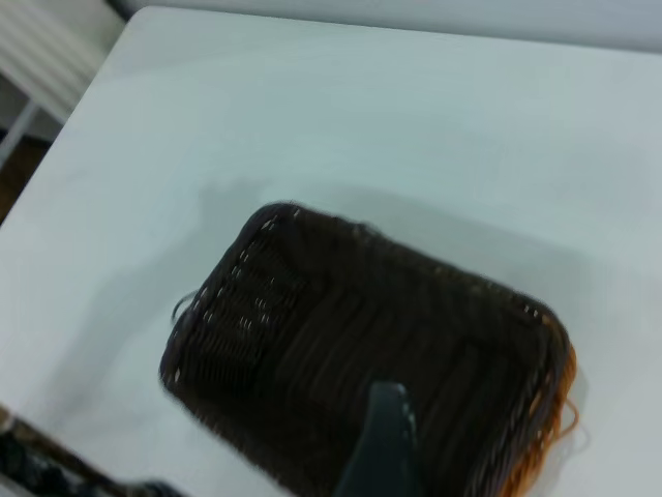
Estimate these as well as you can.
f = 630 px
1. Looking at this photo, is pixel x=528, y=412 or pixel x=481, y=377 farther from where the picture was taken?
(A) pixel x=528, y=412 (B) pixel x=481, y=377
B
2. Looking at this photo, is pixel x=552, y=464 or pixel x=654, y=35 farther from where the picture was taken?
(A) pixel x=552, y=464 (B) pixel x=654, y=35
B
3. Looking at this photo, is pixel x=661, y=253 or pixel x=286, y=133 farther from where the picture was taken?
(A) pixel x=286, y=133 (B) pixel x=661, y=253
A
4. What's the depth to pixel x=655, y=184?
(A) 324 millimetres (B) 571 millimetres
B
